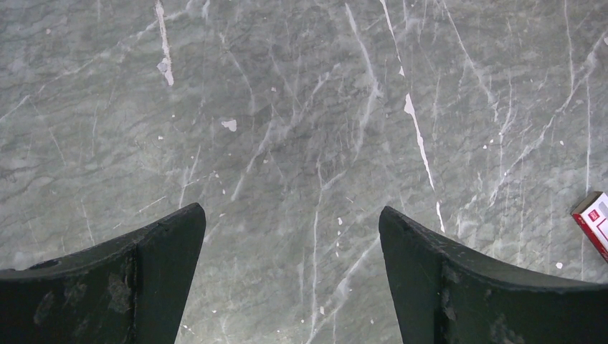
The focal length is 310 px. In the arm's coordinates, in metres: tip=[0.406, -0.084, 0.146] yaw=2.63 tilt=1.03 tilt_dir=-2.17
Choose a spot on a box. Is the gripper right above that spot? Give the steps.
Box: pixel (589, 214)
Where the gripper would land: (276, 213)
Offset right in the image ≈ 0.320 m
Offset up in the image ≈ 0.001 m
Image right, in the arm's axes = (cos(yaw), sin(yaw)) = (cos(2.63), sin(2.63)) = (-0.872, 0.490)
Image up, in the arm's axes = (-sin(yaw), cos(yaw)) = (-0.490, -0.872)
Move = offset right × image right + offset up × image up = 0.320 × (-0.872, 0.490) + 0.001 × (-0.490, -0.872) = (-0.280, 0.156) m
Target = tip + move = (0.406, -0.084) + (-0.280, 0.156) = (0.126, 0.072) m
Distance to move = √((-0.280)² + 0.156²) = 0.321 m
Lined up (within 0.02 m)? 0.321 ≥ 0.02, so no
